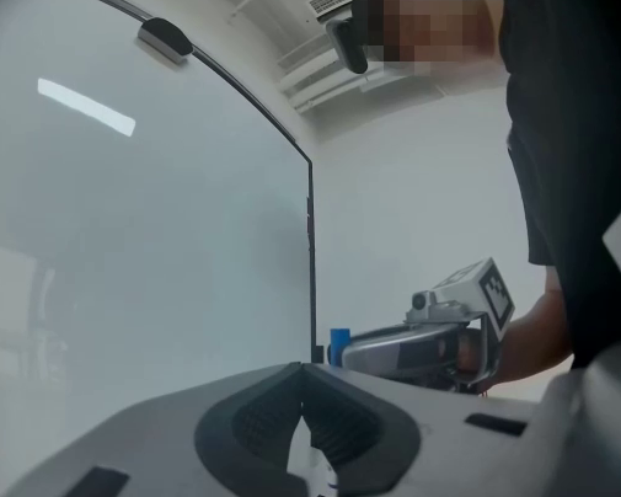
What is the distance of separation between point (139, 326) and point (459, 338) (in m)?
0.318

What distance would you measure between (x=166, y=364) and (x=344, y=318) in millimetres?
918

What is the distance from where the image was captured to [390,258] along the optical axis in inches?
37.28

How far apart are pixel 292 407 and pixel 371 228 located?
1064 mm

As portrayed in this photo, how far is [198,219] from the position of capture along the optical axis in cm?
24.5

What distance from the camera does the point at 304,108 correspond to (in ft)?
4.444

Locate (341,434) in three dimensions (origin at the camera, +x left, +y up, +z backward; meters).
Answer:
(-0.016, -0.086, -0.061)

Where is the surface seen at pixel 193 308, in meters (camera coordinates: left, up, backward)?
(0.153, -0.076, -0.208)

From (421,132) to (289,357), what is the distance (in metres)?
1.509

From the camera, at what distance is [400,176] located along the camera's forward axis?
42.24 inches

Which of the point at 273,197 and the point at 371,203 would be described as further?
the point at 371,203

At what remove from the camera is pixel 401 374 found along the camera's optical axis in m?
0.113

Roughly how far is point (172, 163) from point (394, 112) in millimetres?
1662

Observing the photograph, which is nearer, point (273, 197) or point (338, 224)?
point (273, 197)

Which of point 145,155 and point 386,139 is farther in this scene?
point 386,139

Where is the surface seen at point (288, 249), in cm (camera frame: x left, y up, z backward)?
(5.0, -0.1, -41.8)

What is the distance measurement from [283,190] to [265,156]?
0.298ft

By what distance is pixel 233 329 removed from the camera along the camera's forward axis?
25.0 cm

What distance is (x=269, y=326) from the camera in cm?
31.4

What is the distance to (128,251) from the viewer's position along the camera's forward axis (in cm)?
15.6

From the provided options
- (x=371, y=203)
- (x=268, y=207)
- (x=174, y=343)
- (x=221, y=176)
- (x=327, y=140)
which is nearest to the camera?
(x=174, y=343)

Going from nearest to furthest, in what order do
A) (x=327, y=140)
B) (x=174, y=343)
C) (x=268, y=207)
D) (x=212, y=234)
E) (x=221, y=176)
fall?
1. (x=174, y=343)
2. (x=212, y=234)
3. (x=221, y=176)
4. (x=268, y=207)
5. (x=327, y=140)

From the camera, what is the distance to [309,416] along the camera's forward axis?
85 mm
